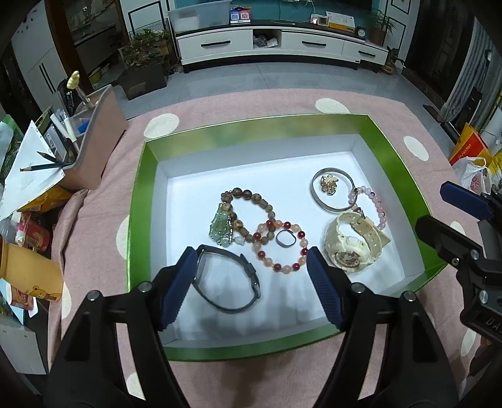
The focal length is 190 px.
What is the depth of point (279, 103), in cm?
32.8
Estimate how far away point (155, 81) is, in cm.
119.8
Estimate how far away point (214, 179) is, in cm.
24.2
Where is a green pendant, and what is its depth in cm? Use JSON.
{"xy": [220, 230], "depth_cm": 19.8}
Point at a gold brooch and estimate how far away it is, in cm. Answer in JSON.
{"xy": [328, 182], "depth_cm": 22.7}
